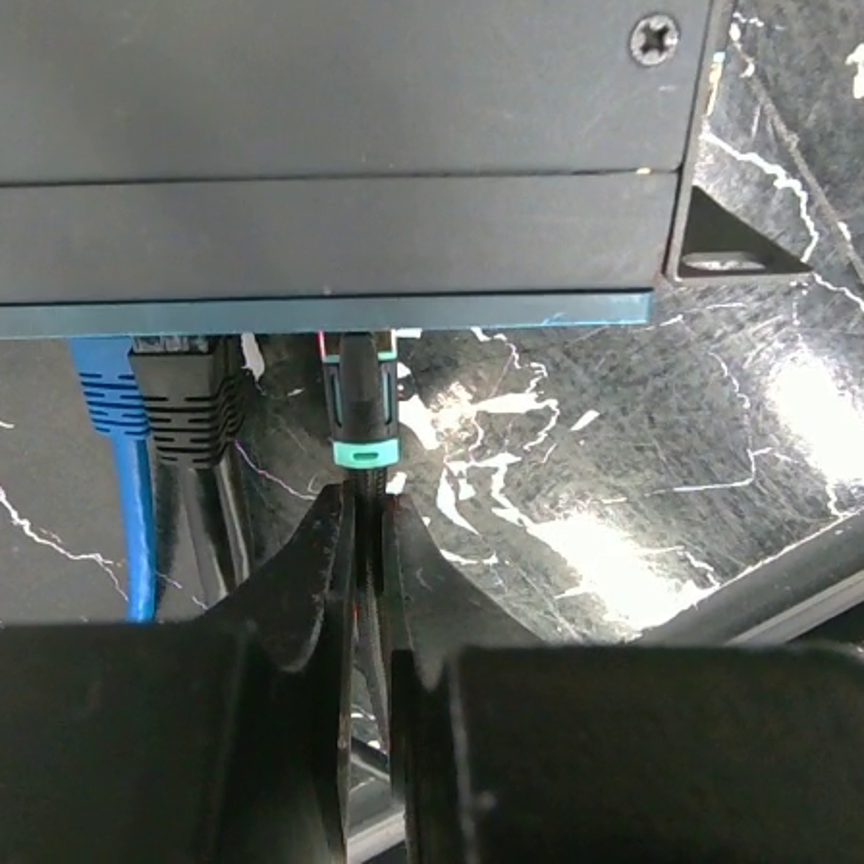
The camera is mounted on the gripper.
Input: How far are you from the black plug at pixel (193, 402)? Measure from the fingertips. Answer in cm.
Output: About 4.7 cm
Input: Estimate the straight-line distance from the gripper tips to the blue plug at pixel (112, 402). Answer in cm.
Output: About 5.3 cm
